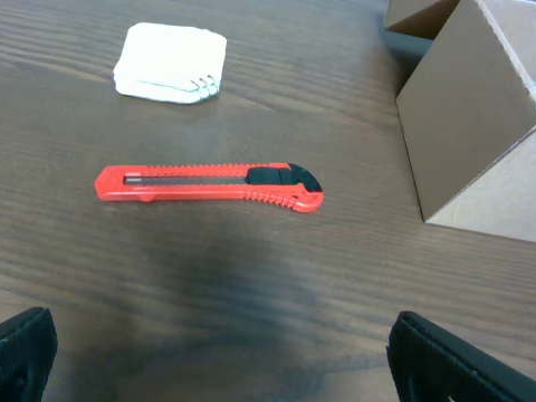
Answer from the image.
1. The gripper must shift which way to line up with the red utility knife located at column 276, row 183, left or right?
right
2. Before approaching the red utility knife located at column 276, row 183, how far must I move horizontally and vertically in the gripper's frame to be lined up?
0.036 m to the right / 0.023 m down
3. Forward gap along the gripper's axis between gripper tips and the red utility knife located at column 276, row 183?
0.150 m
